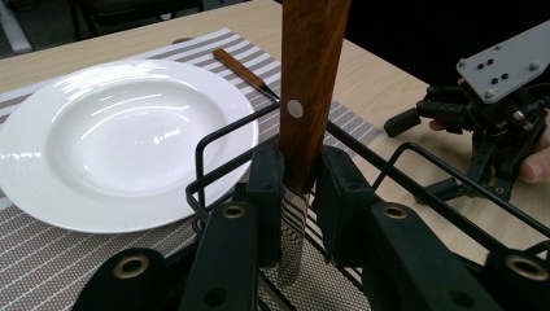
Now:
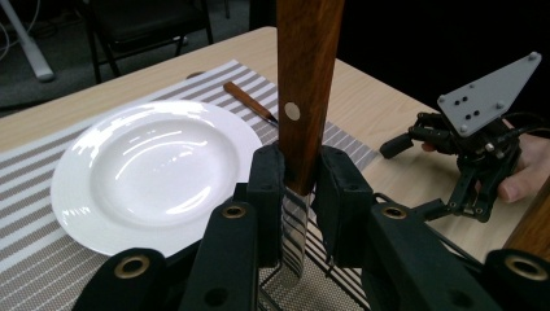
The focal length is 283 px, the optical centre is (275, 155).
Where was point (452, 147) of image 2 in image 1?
[466, 122]
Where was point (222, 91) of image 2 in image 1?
[212, 58]
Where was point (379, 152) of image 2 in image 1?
[383, 129]
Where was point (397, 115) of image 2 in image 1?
[401, 94]
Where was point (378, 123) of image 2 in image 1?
[381, 100]
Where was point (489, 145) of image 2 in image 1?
[518, 113]
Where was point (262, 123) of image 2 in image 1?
[255, 93]
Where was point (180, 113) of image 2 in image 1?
[162, 75]
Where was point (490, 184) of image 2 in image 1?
[514, 161]
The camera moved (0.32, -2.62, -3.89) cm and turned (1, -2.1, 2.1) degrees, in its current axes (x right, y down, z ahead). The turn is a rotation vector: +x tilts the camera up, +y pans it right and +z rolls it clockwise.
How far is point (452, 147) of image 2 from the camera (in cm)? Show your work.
Same point in image 1: (466, 122)
Lens distortion: small
With the camera's turn undone = (466, 122) rotated by (-1, 2.1, -2.1) degrees = (480, 119)
Parallax in x = 480 − 452 = 28 px
Pixels from centre = 480 − 275 = 205 px
Depth = (focal length × move right − pixels from centre × move ahead) / parallax = (283 × 0.32 − 205 × (-3.89)) / 28 = (90.56 − (-797.45)) / 28 = 888.01 / 28 = 31.7 cm
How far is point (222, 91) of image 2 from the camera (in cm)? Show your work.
Same point in image 1: (212, 58)
Lens distortion: small
With the camera's turn undone = (212, 58) rotated by (-1, 2.1, -2.1) degrees = (220, 66)
Parallax in y = 66 − 91 = -25 px
Pixels from centre = 66 − 155 = -89 px
Depth = (focal length × move down − pixels from centre × move ahead) / parallax = (283 × (-2.62) − (-89) × (-3.89)) / (-25) = (-741.46 − 346.21) / (-25) = -1087.67 / (-25) = 43.5 cm
